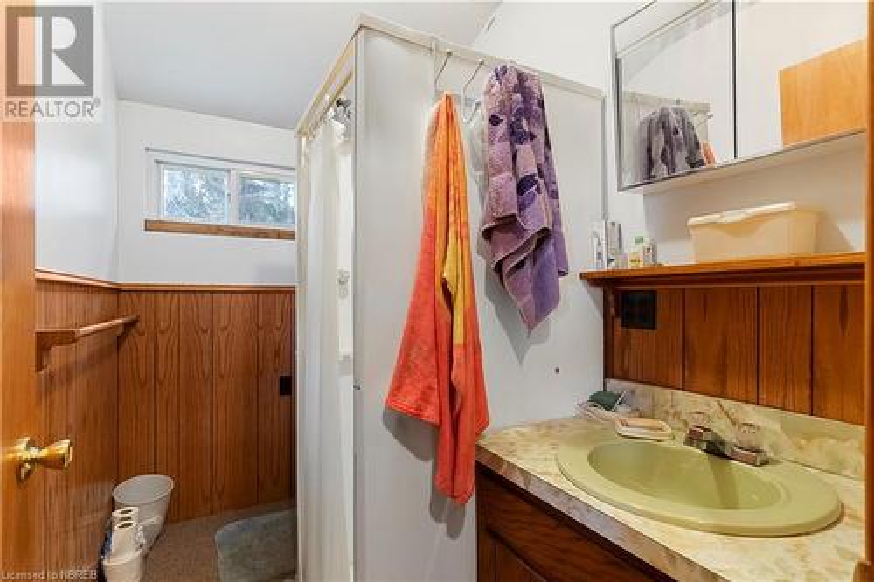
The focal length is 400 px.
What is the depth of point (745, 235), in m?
0.926
